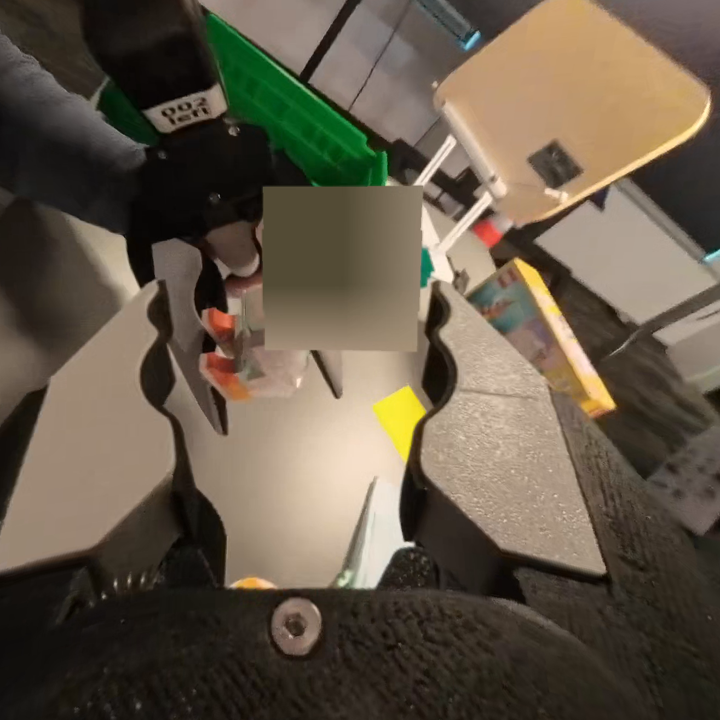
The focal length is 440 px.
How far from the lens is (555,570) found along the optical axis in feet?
0.22

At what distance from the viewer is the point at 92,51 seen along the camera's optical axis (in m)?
0.14

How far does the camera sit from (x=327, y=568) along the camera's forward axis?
339 mm

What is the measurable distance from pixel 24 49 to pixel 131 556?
2004 mm

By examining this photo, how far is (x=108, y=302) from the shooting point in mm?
317

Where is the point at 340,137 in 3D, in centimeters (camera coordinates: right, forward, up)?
(-3.0, 56.8, 30.3)

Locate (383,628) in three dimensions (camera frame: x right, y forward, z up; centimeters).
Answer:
(0.2, 5.4, -3.0)

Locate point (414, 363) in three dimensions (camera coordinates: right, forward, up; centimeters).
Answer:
(6.0, 55.9, 0.1)

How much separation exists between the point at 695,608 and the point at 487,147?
69.2cm

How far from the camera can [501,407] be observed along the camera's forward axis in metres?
0.09

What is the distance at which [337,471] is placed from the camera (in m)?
0.39

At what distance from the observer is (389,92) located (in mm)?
2734

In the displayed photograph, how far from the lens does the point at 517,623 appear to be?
5.7cm

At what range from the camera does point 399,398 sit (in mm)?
503
